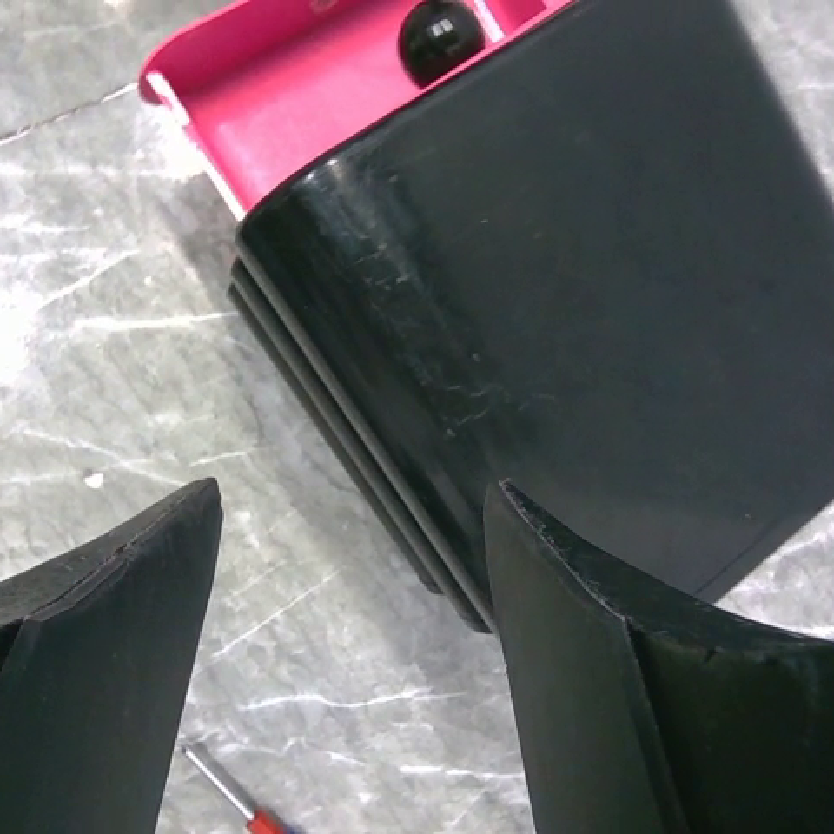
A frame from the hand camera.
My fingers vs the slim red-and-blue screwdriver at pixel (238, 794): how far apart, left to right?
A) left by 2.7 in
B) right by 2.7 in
A
